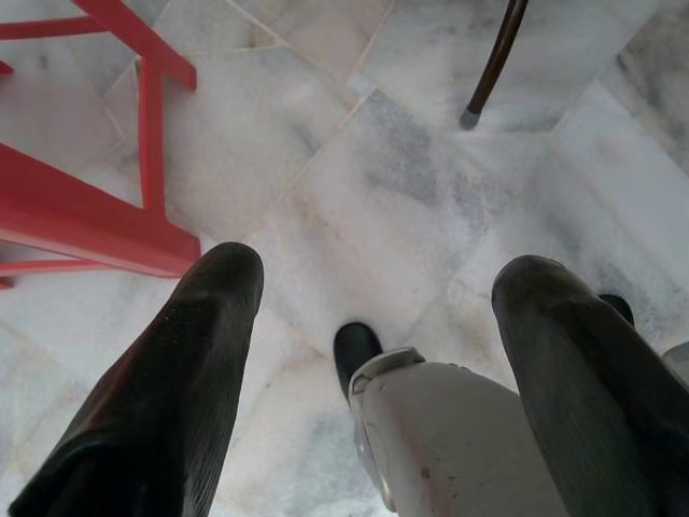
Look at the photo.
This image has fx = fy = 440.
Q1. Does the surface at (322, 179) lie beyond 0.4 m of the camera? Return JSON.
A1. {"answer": true}

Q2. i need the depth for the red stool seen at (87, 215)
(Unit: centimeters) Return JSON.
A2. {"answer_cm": 43.6}

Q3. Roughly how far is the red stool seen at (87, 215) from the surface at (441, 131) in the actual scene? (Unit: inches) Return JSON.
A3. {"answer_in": 19.0}

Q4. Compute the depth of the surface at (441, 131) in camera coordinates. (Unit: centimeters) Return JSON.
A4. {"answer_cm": 65.9}

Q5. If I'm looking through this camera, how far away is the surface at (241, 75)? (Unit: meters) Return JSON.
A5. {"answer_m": 0.673}

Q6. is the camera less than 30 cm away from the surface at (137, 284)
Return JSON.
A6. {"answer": false}

